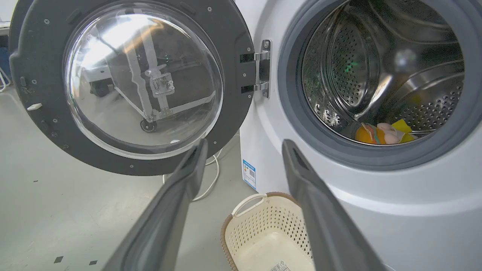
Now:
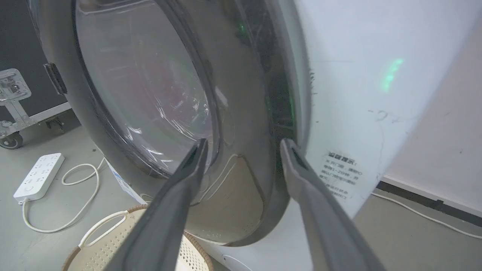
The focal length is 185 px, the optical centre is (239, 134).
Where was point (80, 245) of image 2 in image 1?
[232, 214]
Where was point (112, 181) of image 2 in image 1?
[230, 170]
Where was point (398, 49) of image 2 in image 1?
out of view
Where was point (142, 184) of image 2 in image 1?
hidden
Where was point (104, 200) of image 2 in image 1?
[225, 184]
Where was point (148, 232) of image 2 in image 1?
on the gripper
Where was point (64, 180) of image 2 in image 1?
hidden
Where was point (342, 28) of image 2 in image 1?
out of view
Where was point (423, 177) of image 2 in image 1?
out of view
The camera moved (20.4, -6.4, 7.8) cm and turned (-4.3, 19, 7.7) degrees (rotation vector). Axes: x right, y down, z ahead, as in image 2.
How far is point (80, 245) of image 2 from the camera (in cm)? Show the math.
In image 1: (232, 214)
Lens distortion: too large to triangulate
Depth by eye ≈ 38.9 cm
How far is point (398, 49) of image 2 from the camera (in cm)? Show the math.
In image 1: out of view, so can't triangulate
Depth by eye ≈ 10.2 cm
